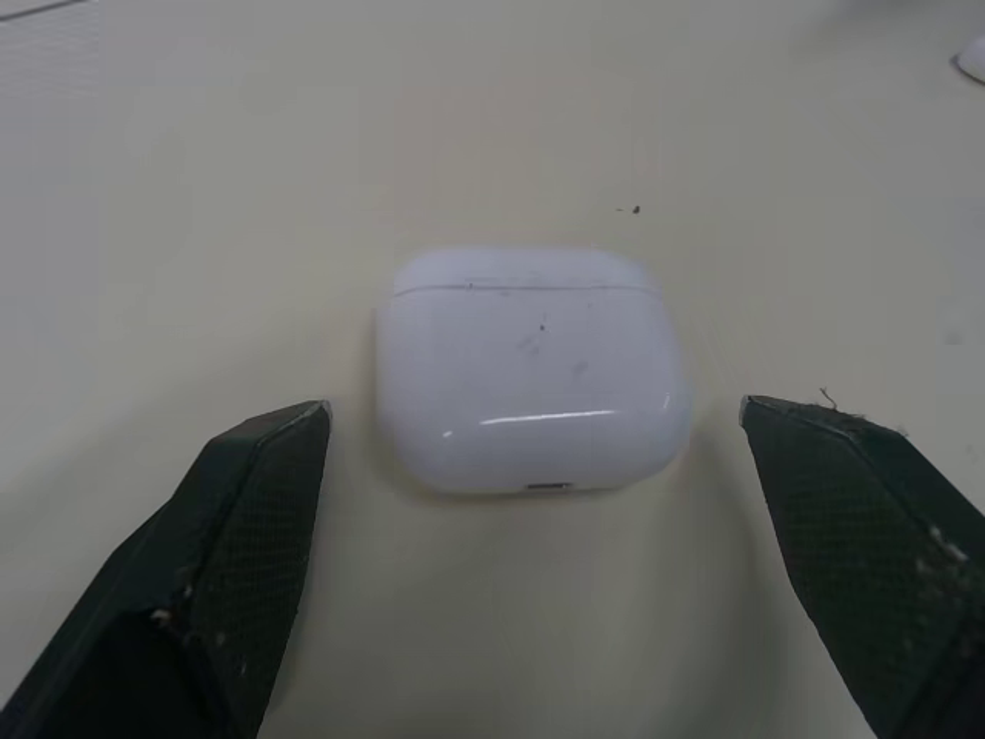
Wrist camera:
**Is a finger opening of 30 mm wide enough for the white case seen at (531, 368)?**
No.

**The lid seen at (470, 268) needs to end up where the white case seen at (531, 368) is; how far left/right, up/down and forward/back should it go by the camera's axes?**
9 mm right, then 16 mm down, then 9 mm back.

